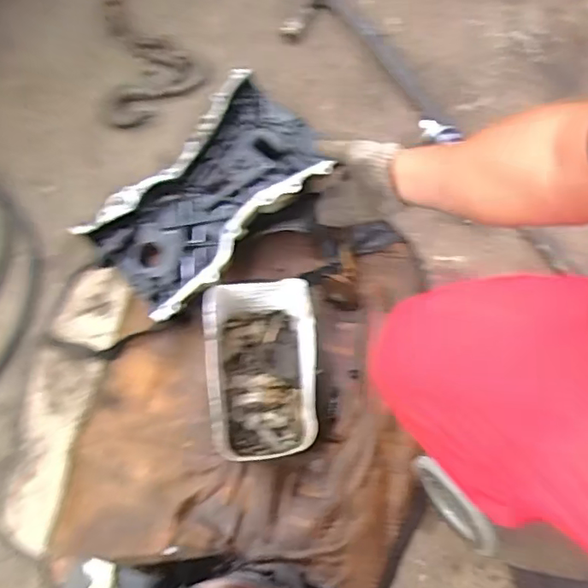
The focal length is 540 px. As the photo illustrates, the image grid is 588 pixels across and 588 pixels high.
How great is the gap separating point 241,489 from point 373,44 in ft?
2.520

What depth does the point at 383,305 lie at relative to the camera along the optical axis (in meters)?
0.766

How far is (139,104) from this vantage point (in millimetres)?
909

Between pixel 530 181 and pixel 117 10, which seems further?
pixel 117 10

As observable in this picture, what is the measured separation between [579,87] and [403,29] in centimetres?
32.8

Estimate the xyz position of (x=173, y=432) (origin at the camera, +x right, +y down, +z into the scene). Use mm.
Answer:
(-156, 179, 704)

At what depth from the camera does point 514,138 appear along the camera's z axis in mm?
446

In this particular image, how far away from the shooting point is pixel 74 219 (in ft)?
2.781

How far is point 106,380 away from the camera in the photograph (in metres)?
0.721

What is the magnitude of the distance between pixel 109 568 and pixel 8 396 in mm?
457

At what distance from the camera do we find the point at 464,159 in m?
0.503

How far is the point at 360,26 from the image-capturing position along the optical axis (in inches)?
38.62

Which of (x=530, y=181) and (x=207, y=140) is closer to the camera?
(x=530, y=181)

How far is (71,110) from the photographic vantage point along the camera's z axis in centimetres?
91.4

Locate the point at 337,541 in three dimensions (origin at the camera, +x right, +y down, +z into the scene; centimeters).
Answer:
(5.2, 29.9, 65.5)

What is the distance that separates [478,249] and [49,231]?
2.139ft

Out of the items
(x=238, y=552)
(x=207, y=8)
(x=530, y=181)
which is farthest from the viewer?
(x=207, y=8)

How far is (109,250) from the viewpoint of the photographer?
759 mm

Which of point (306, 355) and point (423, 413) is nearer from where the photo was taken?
point (423, 413)

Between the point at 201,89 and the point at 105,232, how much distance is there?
31.1cm

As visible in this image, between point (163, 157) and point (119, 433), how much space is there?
1.460ft

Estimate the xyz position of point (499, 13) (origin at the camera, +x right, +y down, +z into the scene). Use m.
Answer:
(0.382, -0.521, 1.007)

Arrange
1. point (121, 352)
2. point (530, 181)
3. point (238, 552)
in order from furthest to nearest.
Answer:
point (121, 352) > point (238, 552) > point (530, 181)
